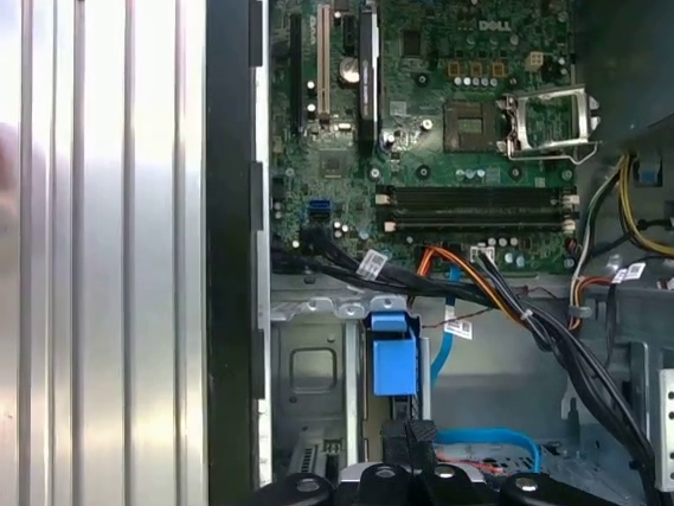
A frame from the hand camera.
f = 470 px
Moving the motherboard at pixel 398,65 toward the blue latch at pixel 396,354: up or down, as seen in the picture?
down
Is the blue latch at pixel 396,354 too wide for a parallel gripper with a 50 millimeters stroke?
no
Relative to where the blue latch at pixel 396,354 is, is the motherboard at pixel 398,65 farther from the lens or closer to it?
farther
